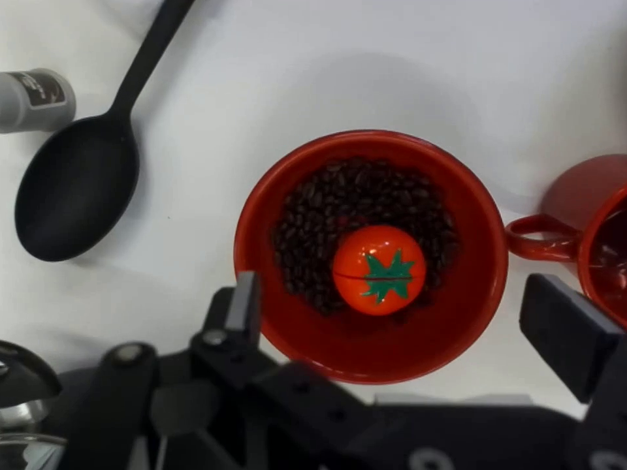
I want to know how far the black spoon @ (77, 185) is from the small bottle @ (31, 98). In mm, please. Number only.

63

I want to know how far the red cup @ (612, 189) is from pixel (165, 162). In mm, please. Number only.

281

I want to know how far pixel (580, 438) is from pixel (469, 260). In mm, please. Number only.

232

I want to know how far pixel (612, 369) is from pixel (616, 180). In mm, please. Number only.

187

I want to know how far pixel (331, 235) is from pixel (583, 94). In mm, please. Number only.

180

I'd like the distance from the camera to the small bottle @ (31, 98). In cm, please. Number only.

31.0

